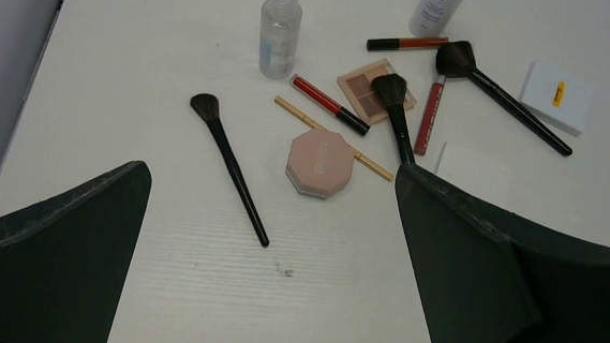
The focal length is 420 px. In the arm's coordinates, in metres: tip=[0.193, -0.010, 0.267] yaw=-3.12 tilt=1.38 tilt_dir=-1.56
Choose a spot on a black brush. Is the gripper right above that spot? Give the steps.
Black brush: at (205, 104)
Where the gripper would land: (259, 278)
Offset right in the picture ≈ -0.064 m
Offset up in the picture ≈ 0.171 m
Picture right, in the arm's axes = (cos(yaw), sin(yaw)) = (cos(-3.12), sin(-3.12)) = (-1.000, -0.022)
Picture up, in the arm's axes = (-sin(yaw), cos(yaw)) = (0.022, -1.000)
Move = offset right × picture right + offset up × picture up = -0.064 × (-1.000, -0.022) + 0.171 × (0.022, -1.000) = (0.068, -0.170) m
Goal = tip + move = (0.193, -0.010) + (0.068, -0.170) = (0.261, -0.180) m
Distance to move = √(0.068² + (-0.170)²) = 0.183 m
Lined up (within 0.02 m)? 0.183 ≥ 0.02, so no
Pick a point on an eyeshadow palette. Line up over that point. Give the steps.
Eyeshadow palette: at (355, 84)
Where the gripper would land: (259, 278)
Offset right in the picture ≈ 0.100 m
Offset up in the picture ≈ 0.210 m
Picture right, in the arm's axes = (cos(yaw), sin(yaw)) = (cos(-3.12), sin(-3.12)) = (-1.000, -0.022)
Picture up, in the arm's axes = (-sin(yaw), cos(yaw)) = (0.022, -1.000)
Move = offset right × picture right + offset up × picture up = 0.100 × (-1.000, -0.022) + 0.210 × (0.022, -1.000) = (-0.095, -0.212) m
Goal = tip + move = (0.193, -0.010) + (-0.095, -0.212) = (0.098, -0.222) m
Distance to move = √((-0.095)² + (-0.212)²) = 0.232 m
Lined up before moving (within 0.02 m)? 0.232 ≥ 0.02, so no
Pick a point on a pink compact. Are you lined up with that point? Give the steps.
Pink compact: at (320, 159)
Where the gripper would land: (259, 278)
Offset right in the picture ≈ 0.053 m
Offset up in the picture ≈ 0.106 m
Picture right, in the arm's axes = (cos(yaw), sin(yaw)) = (cos(-3.12), sin(-3.12)) = (-1.000, -0.022)
Picture up, in the arm's axes = (-sin(yaw), cos(yaw)) = (0.022, -1.000)
Move = offset right × picture right + offset up × picture up = 0.053 × (-1.000, -0.022) + 0.106 × (0.022, -1.000) = (-0.051, -0.107) m
Goal = tip + move = (0.193, -0.010) + (-0.051, -0.107) = (0.142, -0.117) m
Distance to move = √((-0.051)² + (-0.107)²) = 0.119 m
Lined up (within 0.02 m)? 0.119 ≥ 0.02, so no
